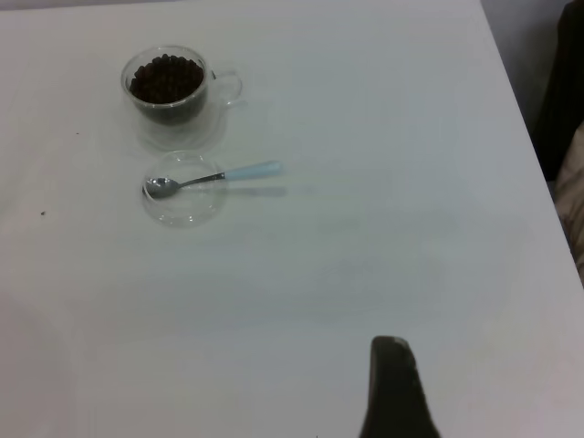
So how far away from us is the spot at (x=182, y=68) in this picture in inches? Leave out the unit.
22.7
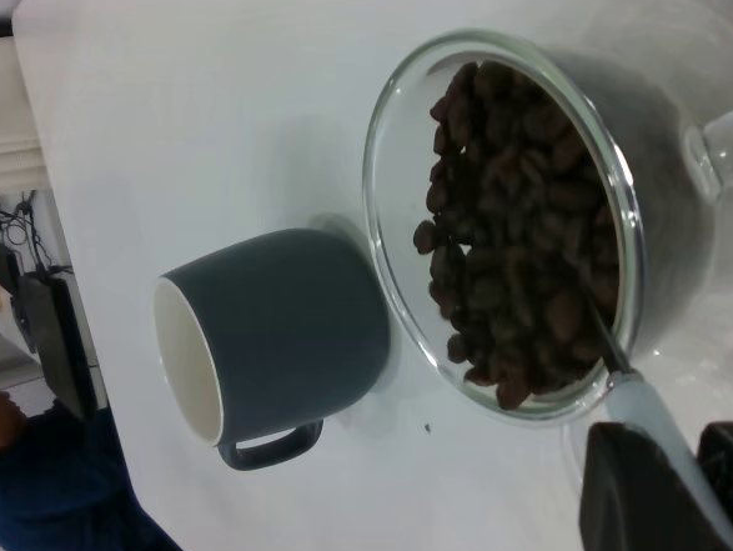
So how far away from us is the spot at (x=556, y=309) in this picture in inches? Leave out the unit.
6.2
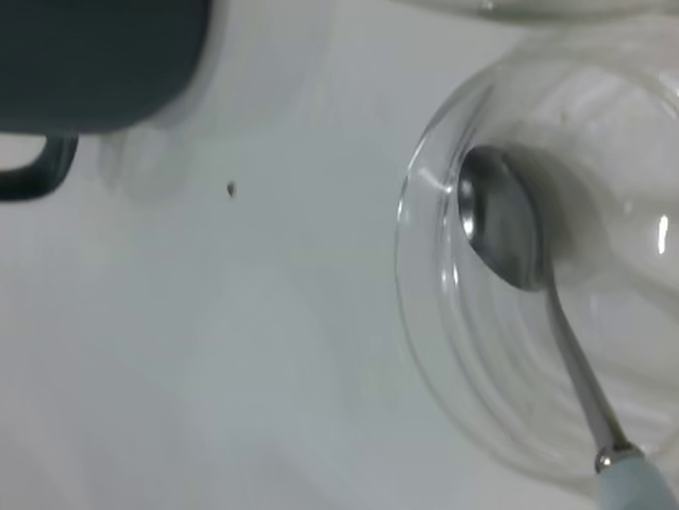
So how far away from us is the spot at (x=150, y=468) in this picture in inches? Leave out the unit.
13.5
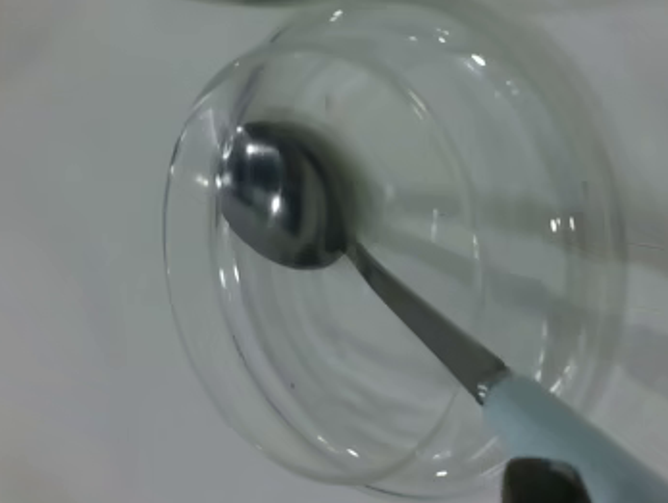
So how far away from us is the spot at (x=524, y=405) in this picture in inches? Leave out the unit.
5.8
